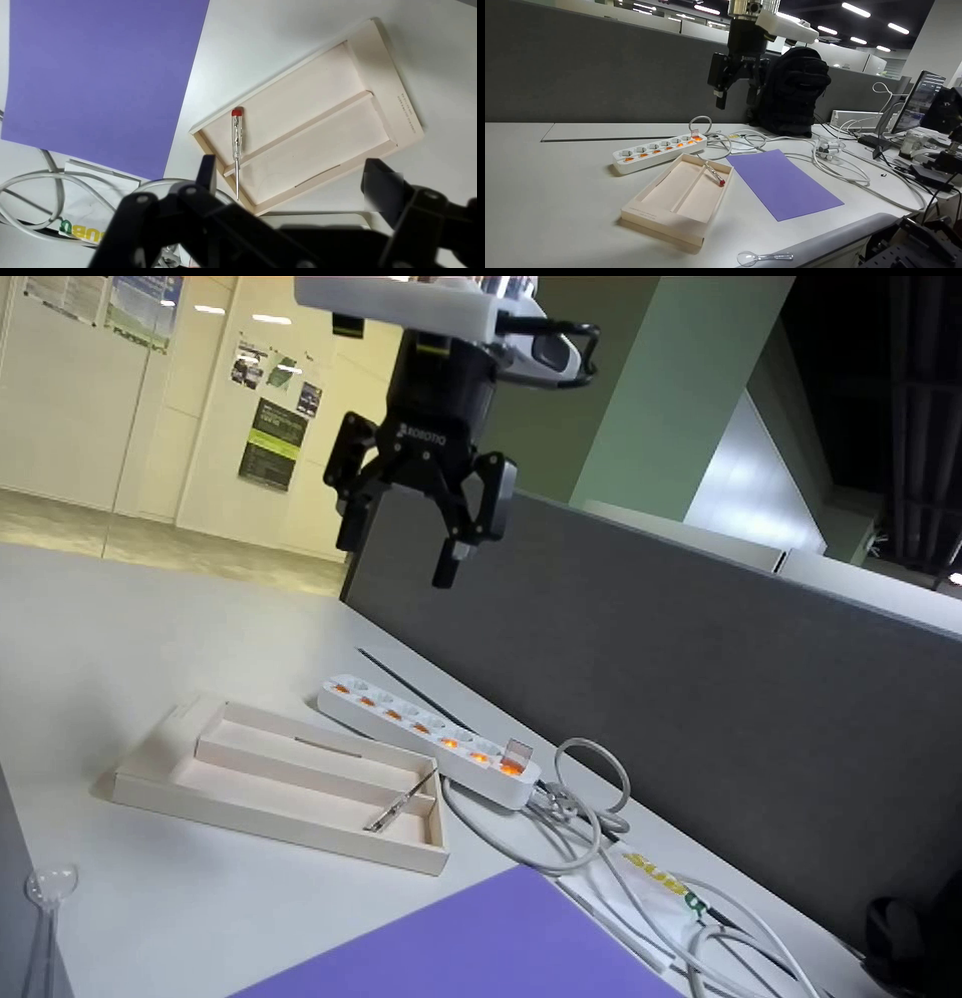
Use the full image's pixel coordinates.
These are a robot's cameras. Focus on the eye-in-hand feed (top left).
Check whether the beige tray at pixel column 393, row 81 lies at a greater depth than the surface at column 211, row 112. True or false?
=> False.
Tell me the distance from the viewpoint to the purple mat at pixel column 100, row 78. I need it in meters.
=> Around 0.406 m.
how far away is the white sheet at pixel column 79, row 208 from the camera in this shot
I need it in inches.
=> Around 19.3 in.
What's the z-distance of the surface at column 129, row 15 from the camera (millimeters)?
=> Around 373 mm.
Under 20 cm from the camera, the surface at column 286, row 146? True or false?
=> False.
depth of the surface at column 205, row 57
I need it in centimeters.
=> Around 38.9 cm.
